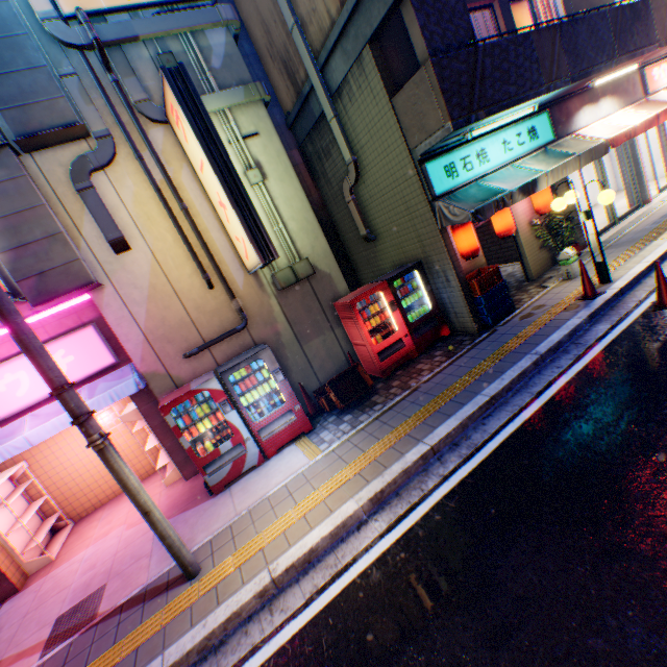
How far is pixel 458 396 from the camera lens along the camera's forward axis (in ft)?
19.5

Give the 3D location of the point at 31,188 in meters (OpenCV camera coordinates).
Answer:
(-5.06, -2.44, 5.59)

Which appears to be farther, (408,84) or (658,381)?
(408,84)

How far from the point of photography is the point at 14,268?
5.53 meters

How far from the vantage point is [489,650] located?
274cm

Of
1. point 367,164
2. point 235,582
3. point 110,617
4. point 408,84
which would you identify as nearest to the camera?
point 235,582

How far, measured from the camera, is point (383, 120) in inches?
284

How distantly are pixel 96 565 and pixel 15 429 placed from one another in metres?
2.92

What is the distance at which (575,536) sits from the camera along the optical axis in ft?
10.6

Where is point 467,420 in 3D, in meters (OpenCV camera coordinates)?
(2.14, 1.39, 5.32)

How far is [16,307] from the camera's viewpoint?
3908 millimetres

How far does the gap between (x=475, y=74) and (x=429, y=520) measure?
24.9 ft

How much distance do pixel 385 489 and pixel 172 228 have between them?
633cm

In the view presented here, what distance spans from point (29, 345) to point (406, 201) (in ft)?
24.0

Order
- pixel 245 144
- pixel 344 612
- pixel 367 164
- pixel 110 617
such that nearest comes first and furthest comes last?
pixel 344 612 < pixel 110 617 < pixel 245 144 < pixel 367 164

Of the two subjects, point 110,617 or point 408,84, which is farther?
point 408,84

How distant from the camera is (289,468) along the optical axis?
625 centimetres

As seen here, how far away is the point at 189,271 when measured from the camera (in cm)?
702

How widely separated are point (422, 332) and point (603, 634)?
627 centimetres

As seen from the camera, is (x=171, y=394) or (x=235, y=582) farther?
(x=171, y=394)

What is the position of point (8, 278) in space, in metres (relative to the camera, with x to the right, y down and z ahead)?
(-5.56, -0.94, 5.71)

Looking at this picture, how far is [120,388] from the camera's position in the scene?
6.49m

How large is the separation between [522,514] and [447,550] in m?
0.92
